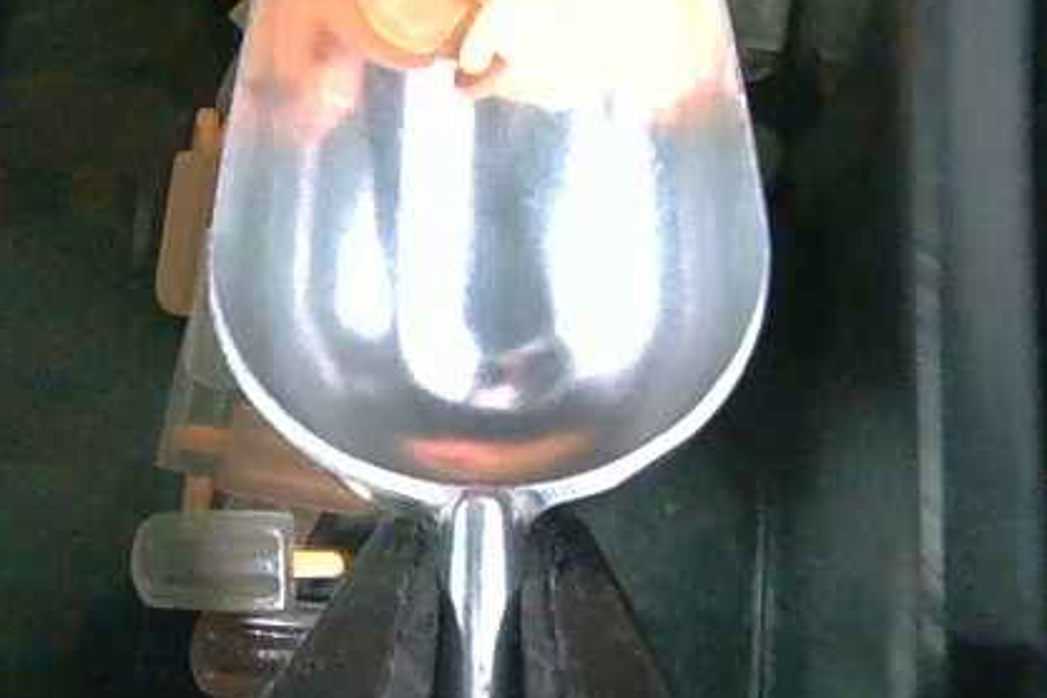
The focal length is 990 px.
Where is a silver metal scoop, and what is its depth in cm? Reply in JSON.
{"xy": [488, 302], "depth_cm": 10.6}
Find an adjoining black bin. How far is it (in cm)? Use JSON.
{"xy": [962, 184], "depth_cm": 8.5}
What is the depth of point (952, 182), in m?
0.086
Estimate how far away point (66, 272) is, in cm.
13.4
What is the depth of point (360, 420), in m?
0.096
